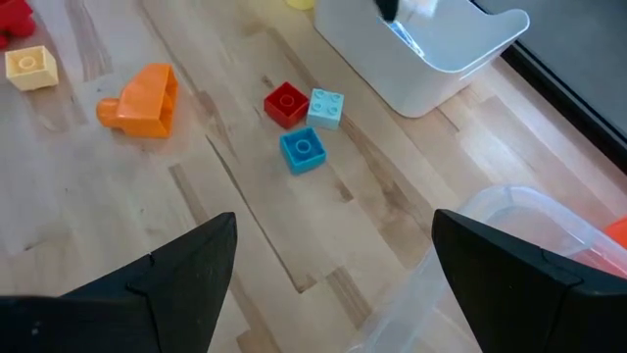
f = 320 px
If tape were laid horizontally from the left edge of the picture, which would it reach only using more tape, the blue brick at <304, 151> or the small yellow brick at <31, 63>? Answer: the blue brick
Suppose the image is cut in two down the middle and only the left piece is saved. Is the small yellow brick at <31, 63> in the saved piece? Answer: yes
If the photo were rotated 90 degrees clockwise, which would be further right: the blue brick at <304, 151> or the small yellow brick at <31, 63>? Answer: the small yellow brick
